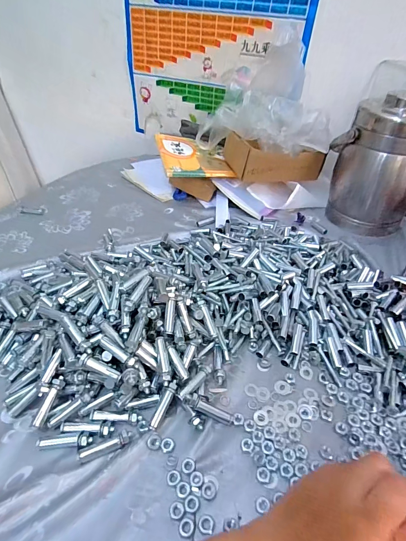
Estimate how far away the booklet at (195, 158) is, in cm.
71.6
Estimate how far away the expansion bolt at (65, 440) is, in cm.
31.9
